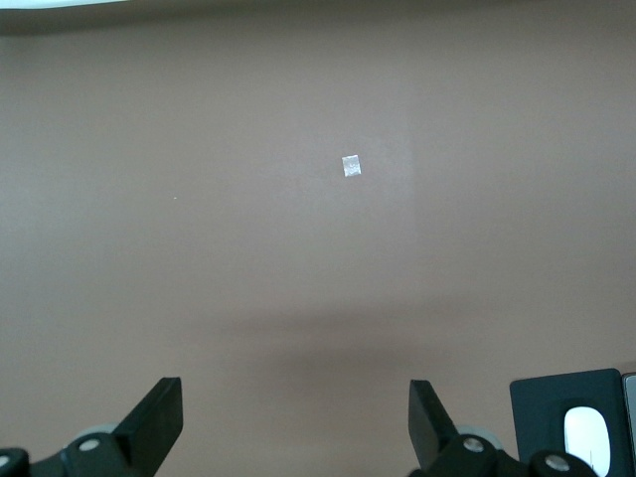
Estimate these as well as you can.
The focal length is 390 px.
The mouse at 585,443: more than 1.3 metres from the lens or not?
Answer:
No.
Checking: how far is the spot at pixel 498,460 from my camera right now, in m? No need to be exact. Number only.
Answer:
0.10
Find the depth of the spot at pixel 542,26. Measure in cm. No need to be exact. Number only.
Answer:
55
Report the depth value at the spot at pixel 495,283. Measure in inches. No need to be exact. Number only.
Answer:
23
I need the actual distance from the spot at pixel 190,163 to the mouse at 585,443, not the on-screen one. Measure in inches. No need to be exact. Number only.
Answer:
29
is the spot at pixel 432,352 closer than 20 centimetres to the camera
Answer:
No.
